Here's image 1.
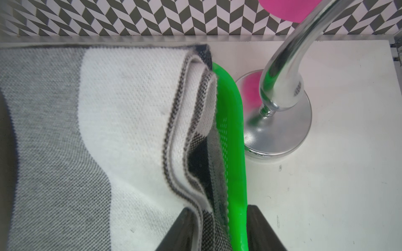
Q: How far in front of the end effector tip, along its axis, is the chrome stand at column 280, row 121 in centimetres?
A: 15.8 cm.
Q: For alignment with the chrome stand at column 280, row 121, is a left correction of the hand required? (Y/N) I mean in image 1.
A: N.
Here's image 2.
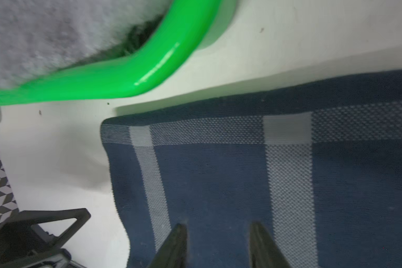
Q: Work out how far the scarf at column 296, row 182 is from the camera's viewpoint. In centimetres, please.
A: 13.5 cm.
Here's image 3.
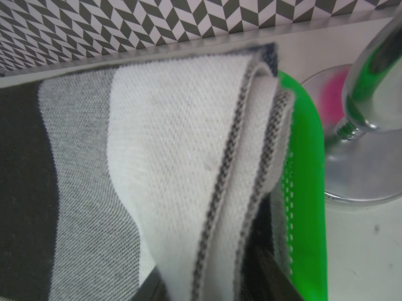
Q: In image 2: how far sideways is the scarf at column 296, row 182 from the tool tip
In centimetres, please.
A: Right by 7.0 cm.
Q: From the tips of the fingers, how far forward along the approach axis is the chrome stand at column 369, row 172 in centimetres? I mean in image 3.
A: 8.5 cm.
